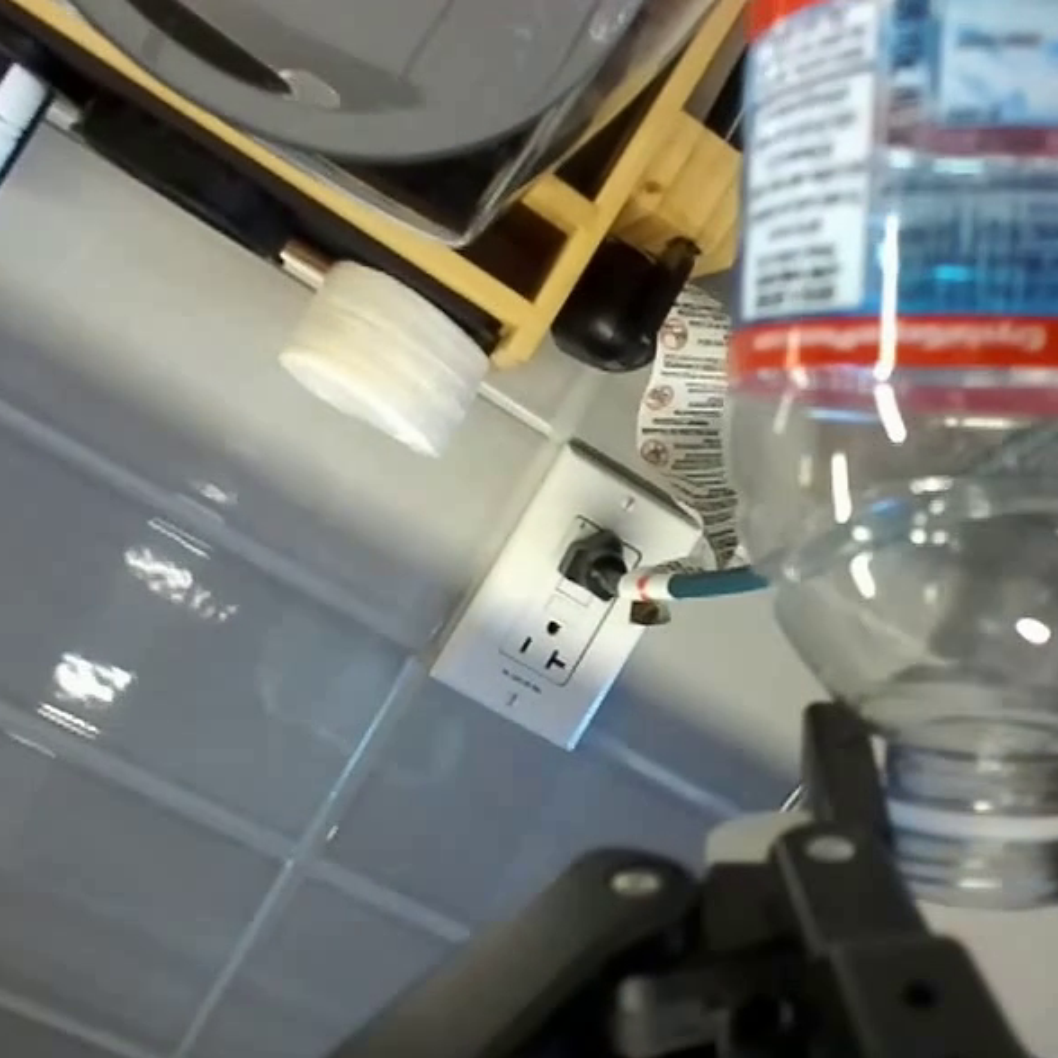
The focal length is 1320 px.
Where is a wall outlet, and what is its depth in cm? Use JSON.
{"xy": [542, 641], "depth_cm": 54.5}
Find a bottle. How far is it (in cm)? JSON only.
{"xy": [1030, 258], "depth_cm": 13.3}
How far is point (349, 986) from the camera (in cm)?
55.7
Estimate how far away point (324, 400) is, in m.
0.462
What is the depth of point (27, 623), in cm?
50.1
